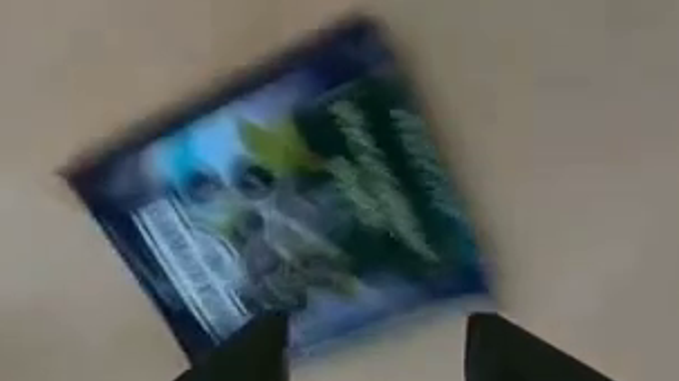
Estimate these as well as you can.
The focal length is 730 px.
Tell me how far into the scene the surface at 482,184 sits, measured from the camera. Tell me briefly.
From the viewpoint of this photo, the surface at 482,184 is 15.4 cm away.
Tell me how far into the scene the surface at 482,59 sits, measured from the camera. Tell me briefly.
From the viewpoint of this photo, the surface at 482,59 is 14.5 cm away.
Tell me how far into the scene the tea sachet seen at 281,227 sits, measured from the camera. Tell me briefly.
From the viewpoint of this photo, the tea sachet seen at 281,227 is 15.9 cm away.
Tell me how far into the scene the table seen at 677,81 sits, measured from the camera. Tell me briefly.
From the viewpoint of this photo, the table seen at 677,81 is 14.2 cm away.
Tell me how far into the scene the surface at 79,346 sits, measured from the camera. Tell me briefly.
From the viewpoint of this photo, the surface at 79,346 is 18.0 cm away.
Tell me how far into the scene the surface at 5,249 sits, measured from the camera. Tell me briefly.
From the viewpoint of this photo, the surface at 5,249 is 17.2 cm away.
